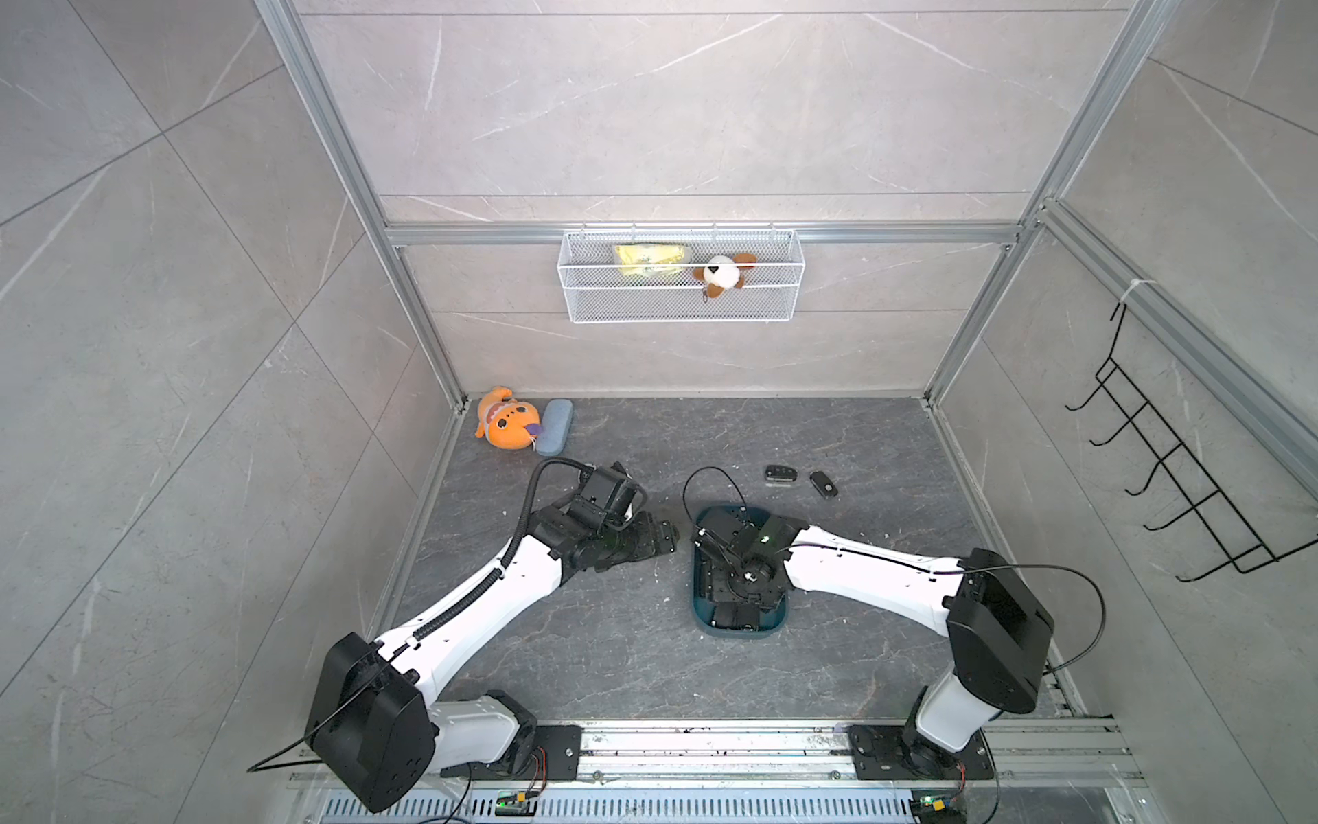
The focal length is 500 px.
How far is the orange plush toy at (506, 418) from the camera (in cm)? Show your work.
Endpoints: (478, 412), (533, 423)
Real size ≈ 12.6 cm
Size in pixels = √((533 - 478)² + (423 - 412)²) = 56 px
Depth = focal length × real size / size in pixels = 500 × 12.6 / 56 = 112.5 cm
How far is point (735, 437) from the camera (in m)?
1.156
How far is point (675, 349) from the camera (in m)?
1.173
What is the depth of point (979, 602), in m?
0.518
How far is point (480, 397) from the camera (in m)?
1.179
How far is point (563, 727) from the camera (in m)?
0.772
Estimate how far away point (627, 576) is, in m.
0.937
